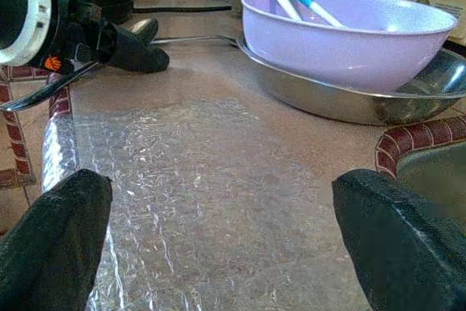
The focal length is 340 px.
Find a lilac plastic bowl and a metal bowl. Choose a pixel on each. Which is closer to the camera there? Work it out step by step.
Lilac plastic bowl: at (393, 36), depth ~ 19.2 cm
Metal bowl: at (440, 84), depth ~ 26.9 cm
Depths: 19.2 < 26.9
Closer to the camera: lilac plastic bowl
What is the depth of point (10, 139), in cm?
32.5
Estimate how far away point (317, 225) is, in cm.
15.1
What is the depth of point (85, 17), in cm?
22.7
